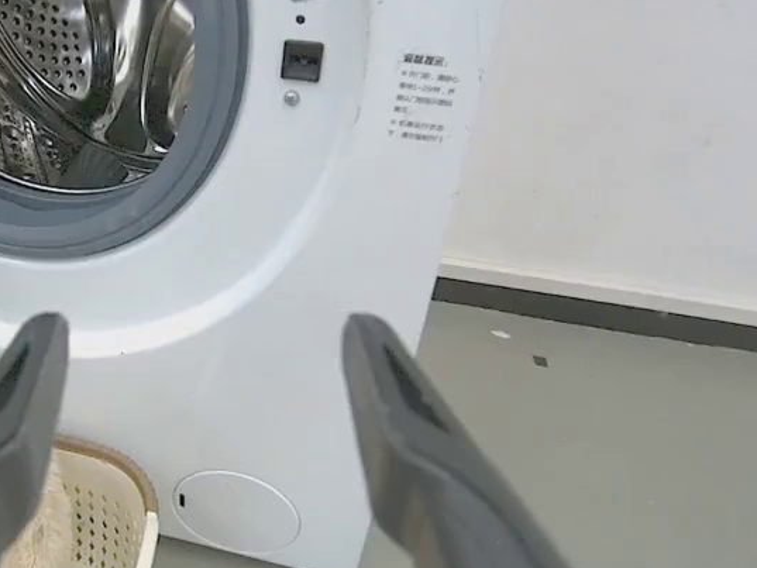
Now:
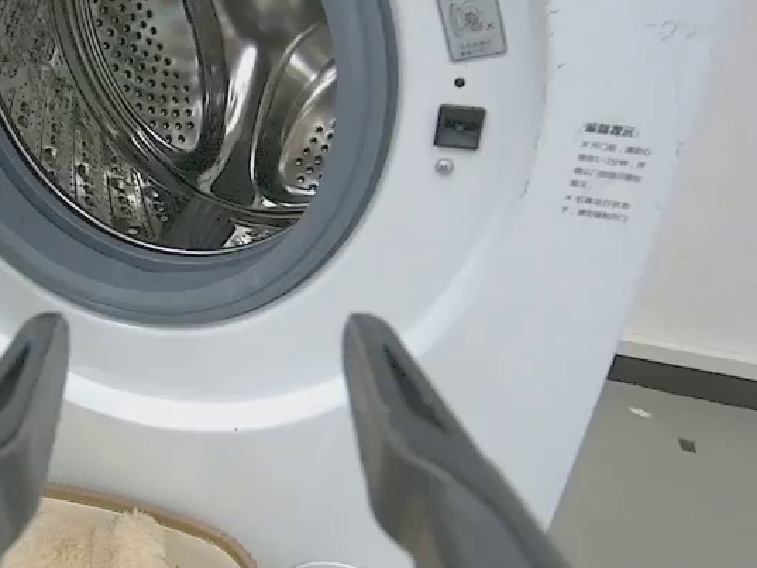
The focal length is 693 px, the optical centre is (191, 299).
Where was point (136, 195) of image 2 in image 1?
[29, 142]
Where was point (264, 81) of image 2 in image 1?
[150, 28]
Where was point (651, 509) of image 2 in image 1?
[509, 419]
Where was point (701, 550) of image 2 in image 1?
[549, 451]
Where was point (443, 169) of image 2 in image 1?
[291, 101]
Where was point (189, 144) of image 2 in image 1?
[81, 92]
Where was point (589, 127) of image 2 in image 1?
[407, 58]
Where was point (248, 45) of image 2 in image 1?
out of view
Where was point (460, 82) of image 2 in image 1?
[300, 19]
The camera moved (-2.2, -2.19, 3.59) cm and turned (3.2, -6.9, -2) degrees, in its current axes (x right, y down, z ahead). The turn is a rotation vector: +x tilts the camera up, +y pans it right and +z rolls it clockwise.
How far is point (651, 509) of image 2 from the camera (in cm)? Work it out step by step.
In image 1: (509, 419)
Lens distortion: too large to triangulate
Depth by eye ≈ 72.9 cm
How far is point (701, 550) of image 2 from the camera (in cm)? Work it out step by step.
In image 1: (549, 451)
Lens distortion: too large to triangulate
Depth by eye ≈ 68.2 cm
